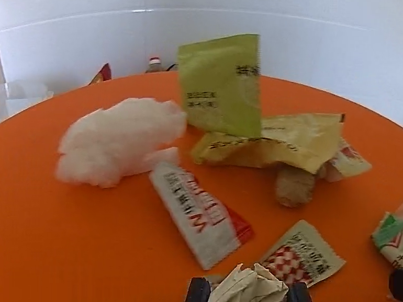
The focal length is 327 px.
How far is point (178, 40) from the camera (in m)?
0.84
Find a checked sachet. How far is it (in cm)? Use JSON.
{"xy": [300, 258], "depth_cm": 19.0}
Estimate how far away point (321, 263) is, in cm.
19.0
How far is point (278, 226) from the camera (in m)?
0.21
